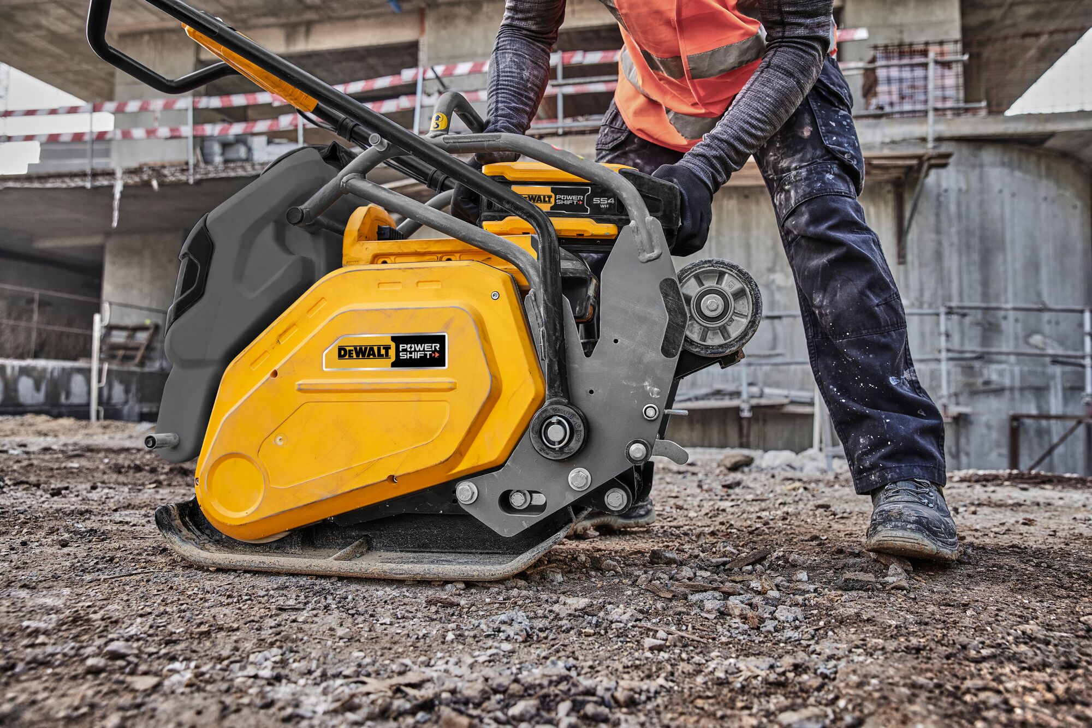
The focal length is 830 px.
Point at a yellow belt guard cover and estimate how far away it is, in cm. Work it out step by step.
Location: (369, 395)
Endpoints: (199, 487), (520, 313)
Size in the image = √((520 - 199)² + (487 - 313)²) = 365 px
Physical size ≈ 58.1 cm
Distance = focal length × physical size / size in the image = 830 × 58.1 / 365 = 132.1 cm
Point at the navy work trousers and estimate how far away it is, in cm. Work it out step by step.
Location: (834, 285)
Endpoints: (769, 141), (932, 481)
Size in the image = √((932 - 769)² + (481 - 141)²) = 377 px
Physical size ≈ 68.3 cm
Distance = focal length × physical size / size in the image = 830 × 68.3 / 377 = 150.4 cm
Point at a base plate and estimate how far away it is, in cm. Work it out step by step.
Location: (368, 548)
Endpoints: (168, 541), (561, 538)
Size in the image = √((561 - 168)² + (541 - 538)²) = 393 px
Physical size ≈ 66.0 cm
Distance = focal length × physical size / size in the image = 830 × 66.0 / 393 = 139.4 cm
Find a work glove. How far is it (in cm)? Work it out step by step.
Location: (689, 207)
Endpoints: (681, 165), (696, 251)
Size in the image = √((696 - 681)² + (251 - 165)²) = 87 px
Physical size ≈ 14.6 cm
Distance = focal length × physical size / size in the image = 830 × 14.6 / 87 = 139.3 cm
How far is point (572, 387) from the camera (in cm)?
130.2
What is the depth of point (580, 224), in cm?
133.1
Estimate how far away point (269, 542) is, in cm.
141.7
